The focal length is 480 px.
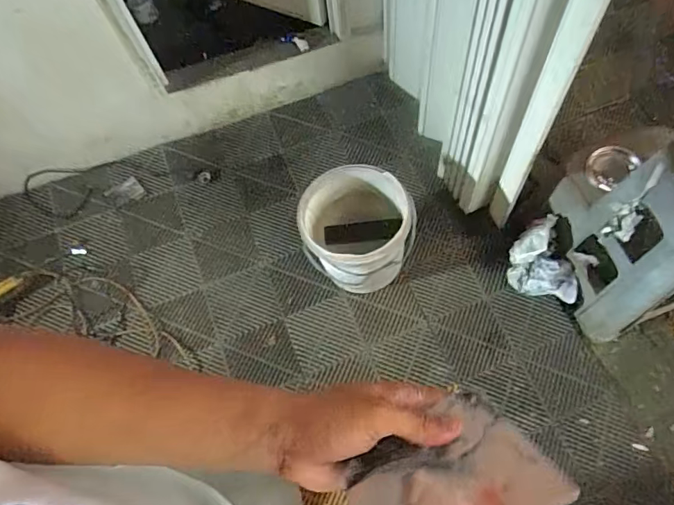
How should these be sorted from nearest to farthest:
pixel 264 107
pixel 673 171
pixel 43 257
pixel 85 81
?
pixel 673 171, pixel 85 81, pixel 43 257, pixel 264 107

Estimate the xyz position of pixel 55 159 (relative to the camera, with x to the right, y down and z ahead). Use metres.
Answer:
(-0.896, -0.300, 1.615)

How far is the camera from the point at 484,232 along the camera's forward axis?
1523 mm

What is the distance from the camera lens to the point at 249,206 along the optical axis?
1.711m

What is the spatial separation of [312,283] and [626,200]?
923 mm

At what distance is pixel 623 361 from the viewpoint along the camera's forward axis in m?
1.351

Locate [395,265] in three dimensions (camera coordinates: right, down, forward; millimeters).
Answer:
(166, 36, 1323)

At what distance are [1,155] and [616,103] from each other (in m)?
2.176

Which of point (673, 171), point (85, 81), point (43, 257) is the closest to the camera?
point (673, 171)

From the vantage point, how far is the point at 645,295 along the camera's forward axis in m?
1.108

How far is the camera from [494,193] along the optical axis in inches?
56.70

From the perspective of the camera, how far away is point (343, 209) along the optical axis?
4.712 ft

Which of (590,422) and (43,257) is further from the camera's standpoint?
(43,257)

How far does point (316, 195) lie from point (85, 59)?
0.745 metres

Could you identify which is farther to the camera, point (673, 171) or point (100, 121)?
point (100, 121)

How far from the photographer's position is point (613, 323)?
1.315 meters

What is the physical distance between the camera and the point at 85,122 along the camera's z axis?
1566mm

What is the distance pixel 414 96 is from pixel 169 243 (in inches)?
40.78

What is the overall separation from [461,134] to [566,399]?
84.0 cm

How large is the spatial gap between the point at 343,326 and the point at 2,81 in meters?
1.189

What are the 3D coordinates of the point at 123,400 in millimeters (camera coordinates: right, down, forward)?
(-147, 102, 344)

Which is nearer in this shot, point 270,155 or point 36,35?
point 36,35

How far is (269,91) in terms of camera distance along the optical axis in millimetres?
1754
